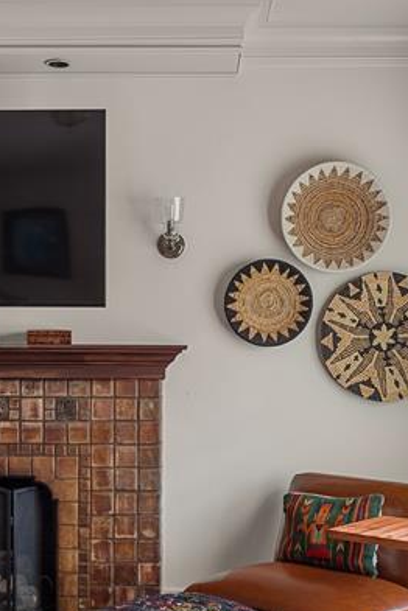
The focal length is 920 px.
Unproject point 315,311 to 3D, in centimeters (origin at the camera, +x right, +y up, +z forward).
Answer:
(50, -3, 415)

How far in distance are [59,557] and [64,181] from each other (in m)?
1.67

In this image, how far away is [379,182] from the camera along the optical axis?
13.7 ft

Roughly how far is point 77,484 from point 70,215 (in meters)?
1.20

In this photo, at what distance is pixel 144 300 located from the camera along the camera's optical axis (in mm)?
4159

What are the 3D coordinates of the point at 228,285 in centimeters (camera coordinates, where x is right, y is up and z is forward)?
(11, 9, 414)

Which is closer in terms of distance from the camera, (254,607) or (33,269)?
(254,607)

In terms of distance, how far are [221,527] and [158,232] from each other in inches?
53.8

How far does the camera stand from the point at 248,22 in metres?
3.88

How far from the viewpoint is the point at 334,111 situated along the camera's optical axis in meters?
4.23

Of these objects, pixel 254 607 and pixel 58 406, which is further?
pixel 58 406

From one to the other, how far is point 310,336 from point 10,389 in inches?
53.2

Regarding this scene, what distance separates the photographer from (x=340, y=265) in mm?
4129

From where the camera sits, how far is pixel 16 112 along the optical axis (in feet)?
13.8

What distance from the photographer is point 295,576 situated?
3.29m

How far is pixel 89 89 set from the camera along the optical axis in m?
4.20

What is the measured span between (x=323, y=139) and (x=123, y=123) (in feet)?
2.96

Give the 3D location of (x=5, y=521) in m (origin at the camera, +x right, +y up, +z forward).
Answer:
(-0.85, -0.93, 3.91)

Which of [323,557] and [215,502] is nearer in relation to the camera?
[323,557]

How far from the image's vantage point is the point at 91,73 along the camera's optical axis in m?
4.19

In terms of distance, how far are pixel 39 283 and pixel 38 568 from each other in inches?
49.8
